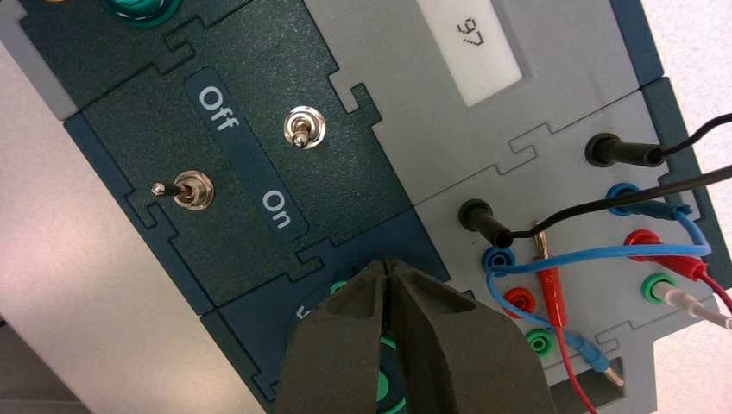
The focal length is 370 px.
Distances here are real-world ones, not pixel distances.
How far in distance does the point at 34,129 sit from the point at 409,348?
0.909 feet

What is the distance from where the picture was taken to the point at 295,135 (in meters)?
0.149

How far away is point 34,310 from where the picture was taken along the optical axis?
270mm

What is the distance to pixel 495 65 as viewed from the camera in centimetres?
14.3

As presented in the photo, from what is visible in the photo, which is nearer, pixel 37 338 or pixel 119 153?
pixel 119 153

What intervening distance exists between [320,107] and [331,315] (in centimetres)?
8.9

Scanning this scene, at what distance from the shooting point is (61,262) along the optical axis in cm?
26.0

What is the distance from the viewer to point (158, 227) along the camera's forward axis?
6.28 inches

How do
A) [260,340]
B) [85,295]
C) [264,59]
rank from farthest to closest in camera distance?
[85,295]
[260,340]
[264,59]

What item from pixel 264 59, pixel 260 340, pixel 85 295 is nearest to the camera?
pixel 264 59

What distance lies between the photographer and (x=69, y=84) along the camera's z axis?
147 millimetres

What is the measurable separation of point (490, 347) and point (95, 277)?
0.290 m

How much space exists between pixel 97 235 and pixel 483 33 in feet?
0.892

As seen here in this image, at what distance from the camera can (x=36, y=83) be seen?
147 millimetres

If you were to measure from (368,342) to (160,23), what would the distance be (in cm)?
14.2

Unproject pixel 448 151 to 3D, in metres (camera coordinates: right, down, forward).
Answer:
(0.034, -0.022, 0.151)

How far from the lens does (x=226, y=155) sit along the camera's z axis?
0.152 metres

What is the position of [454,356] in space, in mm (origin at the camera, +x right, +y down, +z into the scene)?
(18, 30, 72)

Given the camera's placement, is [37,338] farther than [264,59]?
Yes

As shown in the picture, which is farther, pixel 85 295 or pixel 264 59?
pixel 85 295

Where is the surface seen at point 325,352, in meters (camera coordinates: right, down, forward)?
(-0.008, 0.029, 0.072)

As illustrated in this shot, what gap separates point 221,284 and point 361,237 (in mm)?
67

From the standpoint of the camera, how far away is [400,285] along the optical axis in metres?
0.110
